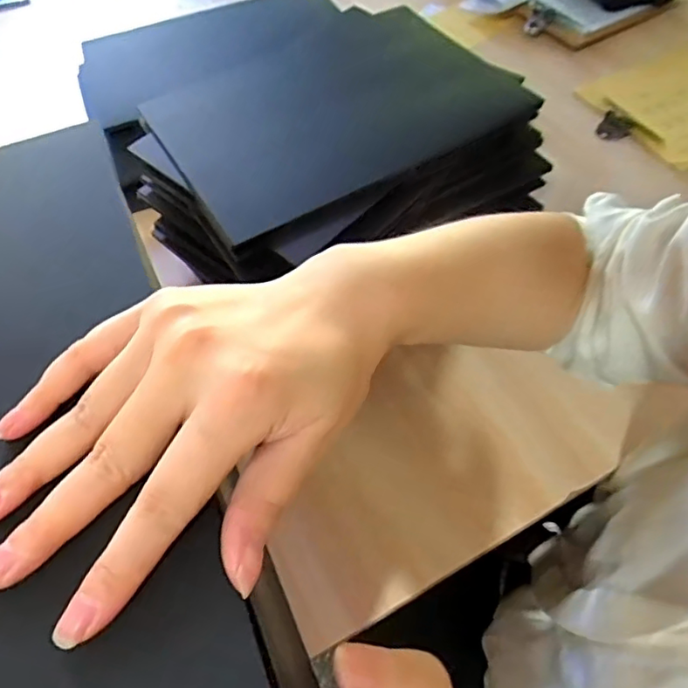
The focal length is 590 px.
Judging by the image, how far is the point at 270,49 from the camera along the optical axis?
22.96 inches

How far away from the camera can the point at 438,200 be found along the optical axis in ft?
1.573

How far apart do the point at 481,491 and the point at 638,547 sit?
13.7 cm

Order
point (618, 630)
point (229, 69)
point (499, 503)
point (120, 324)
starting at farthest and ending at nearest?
1. point (229, 69)
2. point (499, 503)
3. point (618, 630)
4. point (120, 324)

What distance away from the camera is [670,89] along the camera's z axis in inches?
28.64

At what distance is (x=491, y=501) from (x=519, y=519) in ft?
0.078

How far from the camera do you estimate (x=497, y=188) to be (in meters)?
0.504

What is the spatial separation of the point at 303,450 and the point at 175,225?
371 mm

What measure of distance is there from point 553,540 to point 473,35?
0.686m

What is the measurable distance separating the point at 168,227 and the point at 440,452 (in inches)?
12.09

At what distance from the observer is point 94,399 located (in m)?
0.200

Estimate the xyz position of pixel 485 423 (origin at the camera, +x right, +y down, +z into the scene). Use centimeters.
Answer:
(11.8, 6.7, 49.0)

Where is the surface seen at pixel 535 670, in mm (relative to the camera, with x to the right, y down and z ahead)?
(144, 244, 439)

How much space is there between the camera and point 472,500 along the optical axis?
0.465m

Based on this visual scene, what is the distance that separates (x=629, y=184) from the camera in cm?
65.8

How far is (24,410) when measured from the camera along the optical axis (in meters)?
0.209

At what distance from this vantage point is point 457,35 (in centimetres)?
84.8

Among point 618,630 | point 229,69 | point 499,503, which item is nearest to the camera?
point 618,630

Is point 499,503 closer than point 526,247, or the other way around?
point 526,247

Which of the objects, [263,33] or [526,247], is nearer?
[526,247]

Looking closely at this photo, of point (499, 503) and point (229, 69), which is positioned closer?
point (499, 503)

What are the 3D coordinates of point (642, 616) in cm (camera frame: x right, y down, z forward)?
(16.5, 15.1, 32.5)
